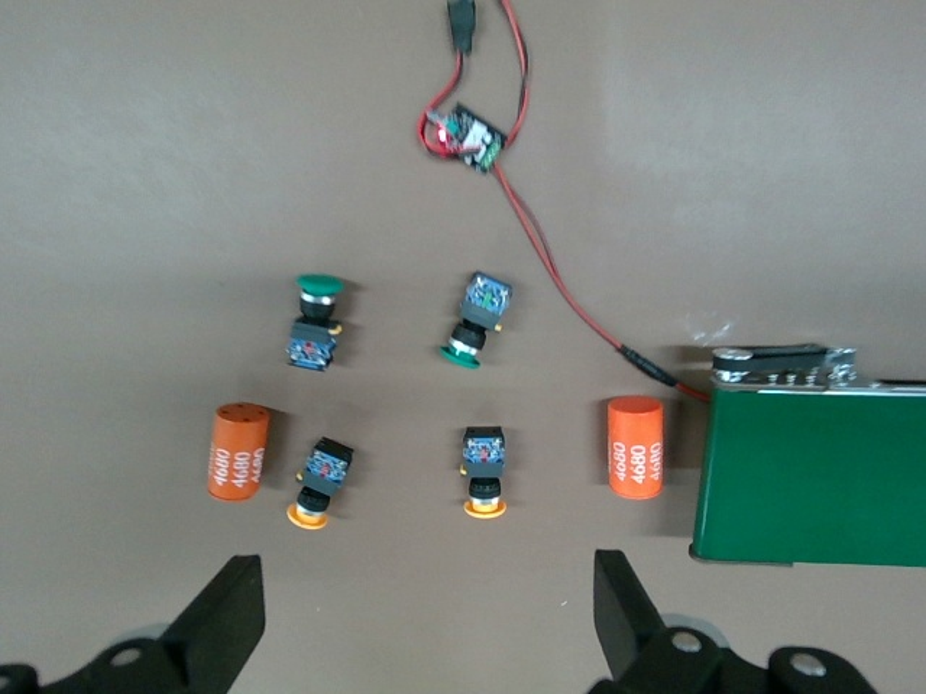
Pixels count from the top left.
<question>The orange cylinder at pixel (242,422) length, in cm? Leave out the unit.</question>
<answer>9.0</answer>
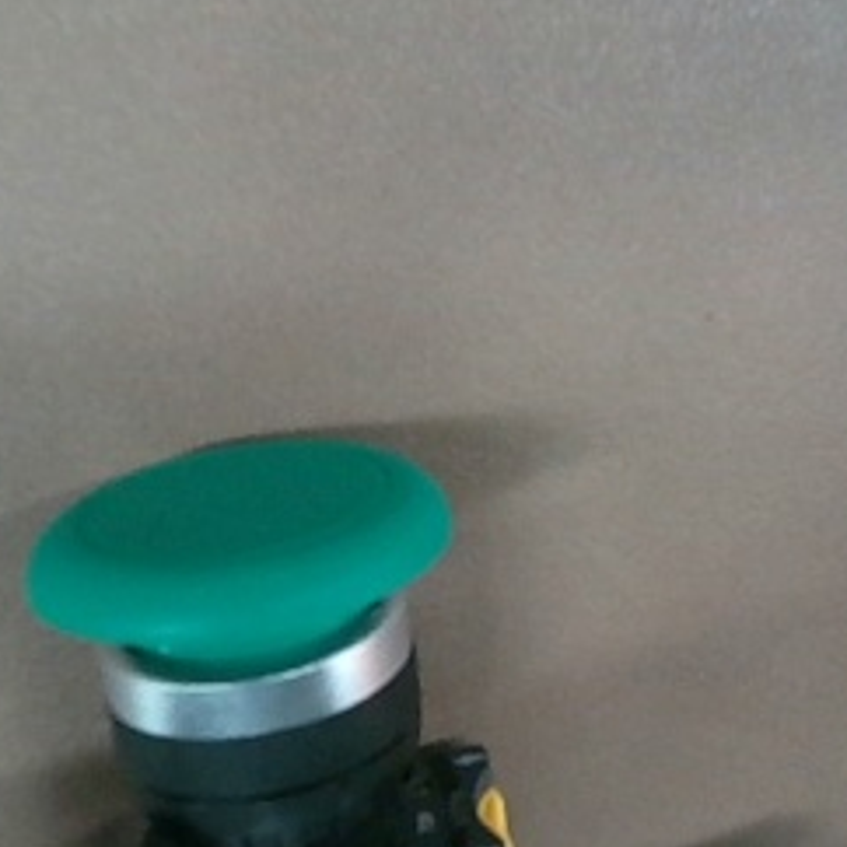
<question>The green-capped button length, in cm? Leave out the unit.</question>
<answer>3.8</answer>
